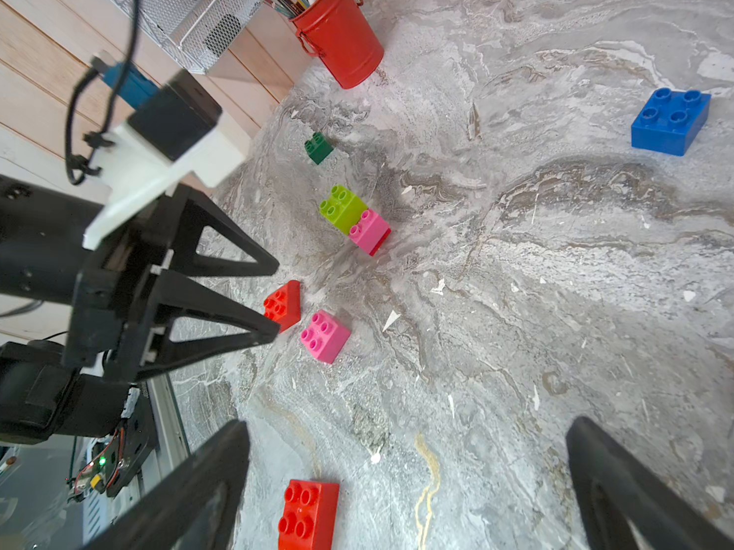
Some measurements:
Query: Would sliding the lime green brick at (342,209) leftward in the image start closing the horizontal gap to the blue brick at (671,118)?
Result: no
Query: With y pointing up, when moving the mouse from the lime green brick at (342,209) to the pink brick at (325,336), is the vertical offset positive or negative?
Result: negative
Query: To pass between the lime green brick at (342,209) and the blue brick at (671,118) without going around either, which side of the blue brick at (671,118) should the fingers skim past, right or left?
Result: left
